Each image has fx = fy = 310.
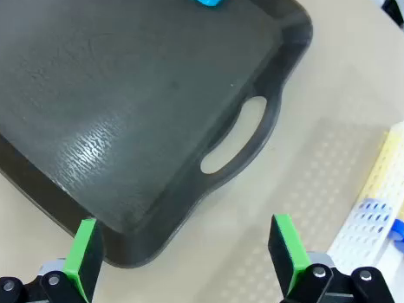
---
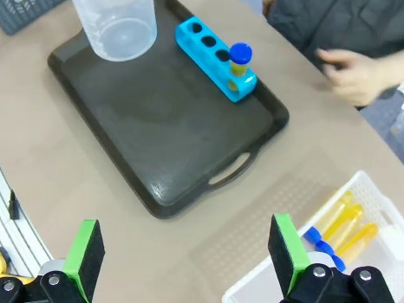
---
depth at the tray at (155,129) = 21 inches
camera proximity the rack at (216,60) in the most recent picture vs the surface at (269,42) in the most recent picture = the rack at (216,60) in the most recent picture
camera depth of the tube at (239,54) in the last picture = 18 inches
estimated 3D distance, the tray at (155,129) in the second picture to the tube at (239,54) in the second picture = 7 inches
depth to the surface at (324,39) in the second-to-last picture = 12 inches
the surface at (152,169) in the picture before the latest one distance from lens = 10 inches
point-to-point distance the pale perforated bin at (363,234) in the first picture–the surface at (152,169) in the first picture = 8 inches
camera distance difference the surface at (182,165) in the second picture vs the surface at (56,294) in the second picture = 17 inches
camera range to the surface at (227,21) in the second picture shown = 24 inches
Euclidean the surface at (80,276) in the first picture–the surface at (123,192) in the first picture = 6 inches
